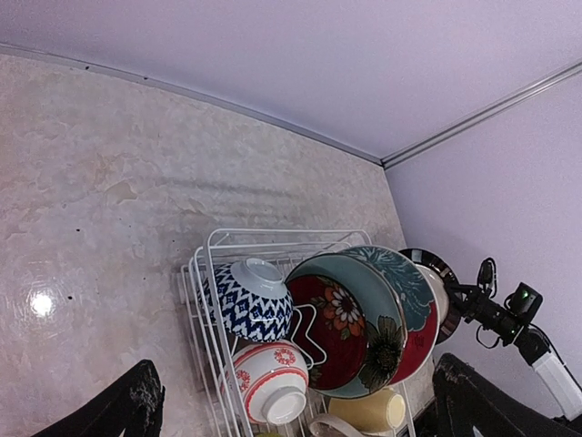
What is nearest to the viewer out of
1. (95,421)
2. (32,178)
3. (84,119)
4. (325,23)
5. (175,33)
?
(95,421)

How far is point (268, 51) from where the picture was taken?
1.610 feet

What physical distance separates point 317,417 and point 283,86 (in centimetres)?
56.7

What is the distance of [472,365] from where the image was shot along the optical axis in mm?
783

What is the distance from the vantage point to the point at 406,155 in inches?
38.44

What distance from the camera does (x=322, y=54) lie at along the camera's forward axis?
51.9 centimetres

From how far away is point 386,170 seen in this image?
104.2 cm

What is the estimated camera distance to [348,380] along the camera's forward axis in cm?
36.5

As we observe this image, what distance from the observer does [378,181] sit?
91.3 centimetres

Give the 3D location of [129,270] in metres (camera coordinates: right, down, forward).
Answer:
(-0.191, 0.061, 0.343)

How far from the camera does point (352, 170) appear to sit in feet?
2.683

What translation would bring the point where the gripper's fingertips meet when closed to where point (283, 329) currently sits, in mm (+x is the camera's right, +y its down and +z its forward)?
(-11, 68, 239)

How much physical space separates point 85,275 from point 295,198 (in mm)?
399

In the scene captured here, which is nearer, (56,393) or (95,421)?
(95,421)

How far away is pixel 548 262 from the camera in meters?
0.666

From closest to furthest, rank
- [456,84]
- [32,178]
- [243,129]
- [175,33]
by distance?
[32,178] → [175,33] → [243,129] → [456,84]

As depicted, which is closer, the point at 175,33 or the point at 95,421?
the point at 95,421

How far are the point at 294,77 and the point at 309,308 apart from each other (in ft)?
1.359

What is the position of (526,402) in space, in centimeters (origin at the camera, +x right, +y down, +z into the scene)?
(67.7, 53.0, 64.5)

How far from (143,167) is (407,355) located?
0.416 meters

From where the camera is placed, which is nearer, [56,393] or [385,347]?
[56,393]

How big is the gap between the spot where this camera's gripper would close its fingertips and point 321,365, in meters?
0.334

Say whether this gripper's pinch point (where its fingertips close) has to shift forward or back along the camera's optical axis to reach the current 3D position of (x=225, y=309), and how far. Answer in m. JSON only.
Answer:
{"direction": "forward", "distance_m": 0.217}

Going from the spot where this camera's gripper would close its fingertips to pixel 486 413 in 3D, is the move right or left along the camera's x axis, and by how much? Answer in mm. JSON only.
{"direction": "right", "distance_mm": 48}

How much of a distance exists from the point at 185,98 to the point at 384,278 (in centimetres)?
41.5

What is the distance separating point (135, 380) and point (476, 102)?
0.952 meters

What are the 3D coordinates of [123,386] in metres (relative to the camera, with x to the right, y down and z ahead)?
(-0.048, 0.047, 0.074)
